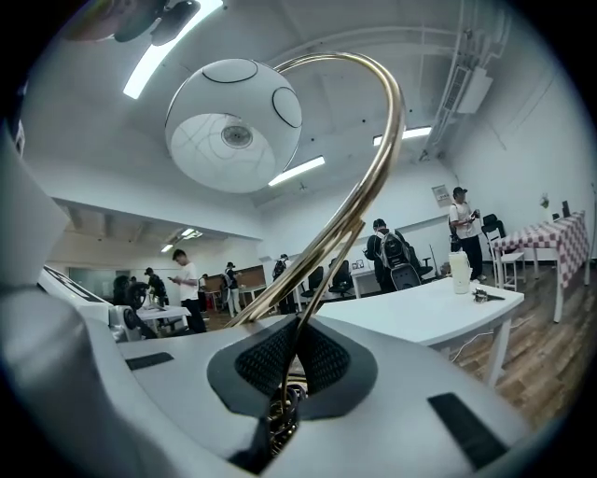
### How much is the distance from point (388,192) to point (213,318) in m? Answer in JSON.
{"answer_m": 5.8}

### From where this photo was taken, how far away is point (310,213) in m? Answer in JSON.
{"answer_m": 3.8}

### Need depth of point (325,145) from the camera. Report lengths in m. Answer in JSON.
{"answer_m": 2.5}

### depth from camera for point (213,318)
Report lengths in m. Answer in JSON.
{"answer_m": 3.4}

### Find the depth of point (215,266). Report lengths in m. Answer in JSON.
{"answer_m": 4.9}

